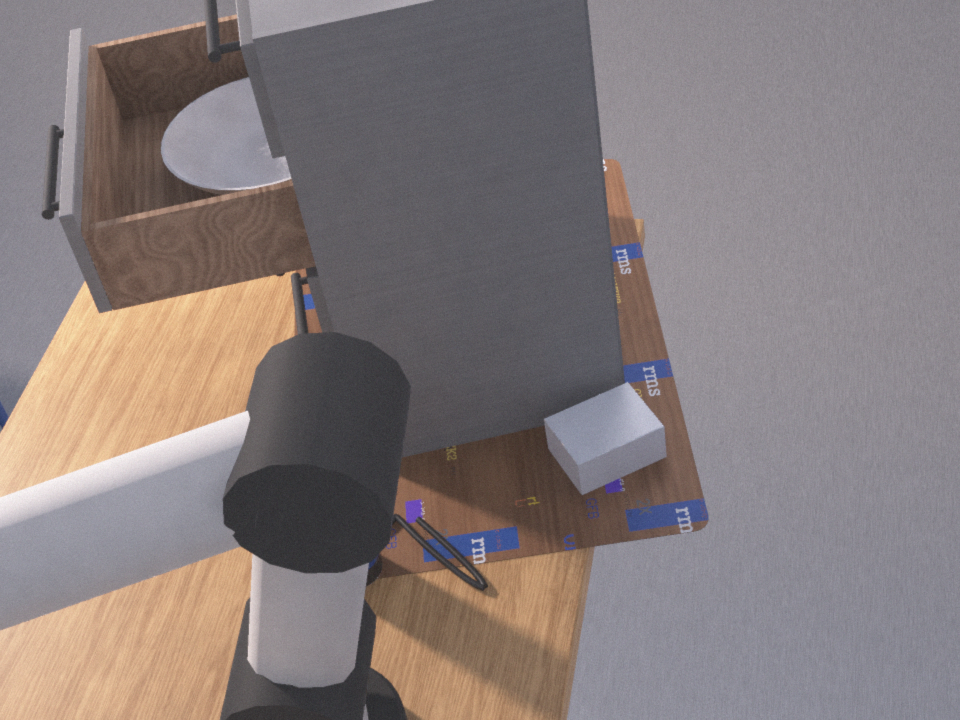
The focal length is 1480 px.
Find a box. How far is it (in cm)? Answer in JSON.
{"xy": [605, 438], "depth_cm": 136.1}
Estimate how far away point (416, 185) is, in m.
1.227
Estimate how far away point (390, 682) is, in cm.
121.5
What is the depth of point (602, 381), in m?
1.417
